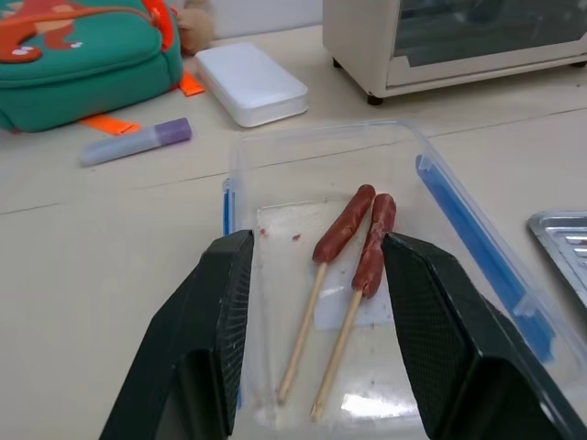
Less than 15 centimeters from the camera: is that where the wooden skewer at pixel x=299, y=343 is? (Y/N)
N
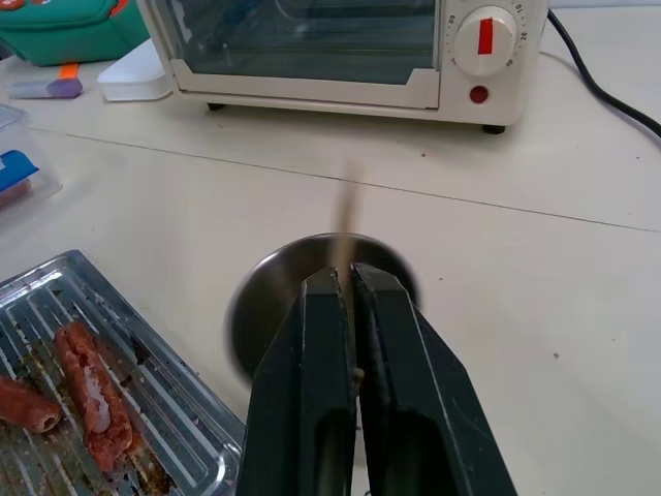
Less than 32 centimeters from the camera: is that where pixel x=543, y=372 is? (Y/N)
Y
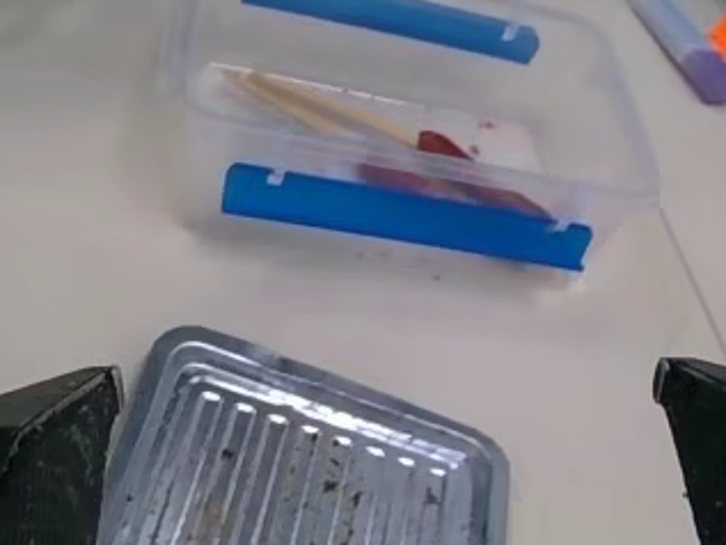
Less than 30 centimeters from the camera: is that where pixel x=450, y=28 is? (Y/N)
N
